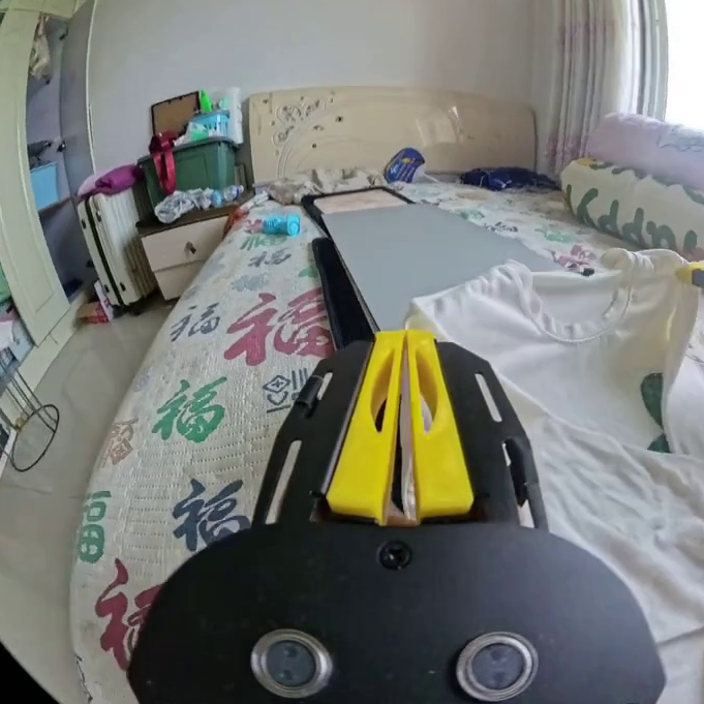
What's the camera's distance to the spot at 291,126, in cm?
161.9 centimeters
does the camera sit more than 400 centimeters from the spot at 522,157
No
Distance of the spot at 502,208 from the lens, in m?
1.148 meters
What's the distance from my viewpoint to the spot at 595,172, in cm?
86.0 centimeters
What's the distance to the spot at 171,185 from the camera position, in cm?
143.3 centimeters
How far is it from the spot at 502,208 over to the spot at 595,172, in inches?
20.3 inches
